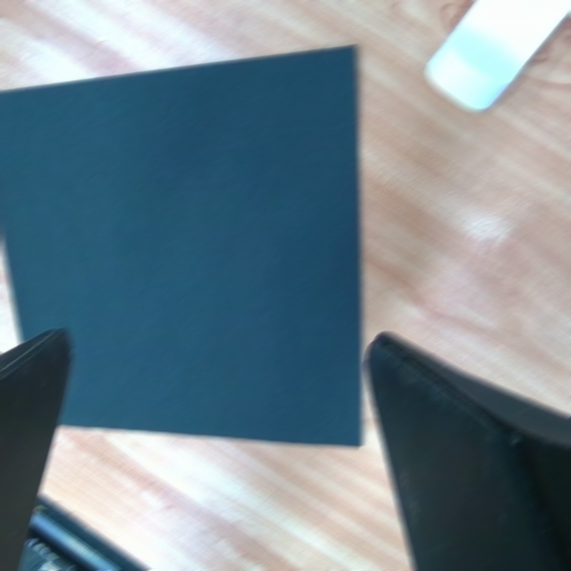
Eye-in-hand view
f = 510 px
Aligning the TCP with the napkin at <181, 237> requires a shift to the left.
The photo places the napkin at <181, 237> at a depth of 0.267 meters.
